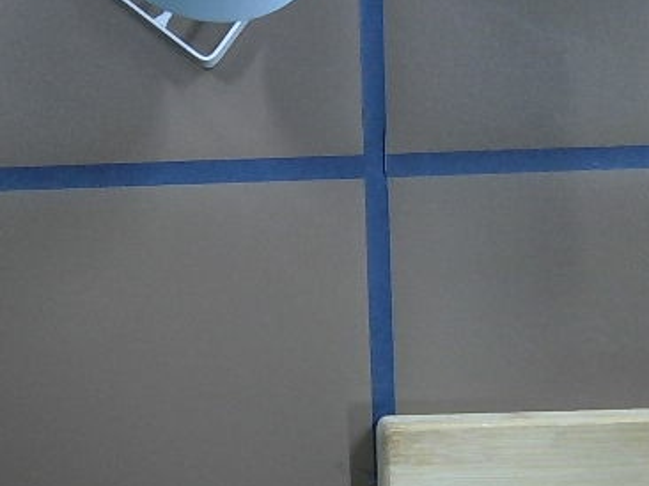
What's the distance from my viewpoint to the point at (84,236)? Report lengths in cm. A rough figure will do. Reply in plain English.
The depth of the point at (84,236) is 34 cm.
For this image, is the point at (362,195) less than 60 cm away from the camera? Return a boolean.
true
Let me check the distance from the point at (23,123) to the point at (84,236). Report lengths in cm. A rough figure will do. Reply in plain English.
The segment joining the point at (23,123) and the point at (84,236) has a length of 5 cm.
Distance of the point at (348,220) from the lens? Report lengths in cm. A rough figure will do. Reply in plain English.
The range from the camera to the point at (348,220) is 35 cm.
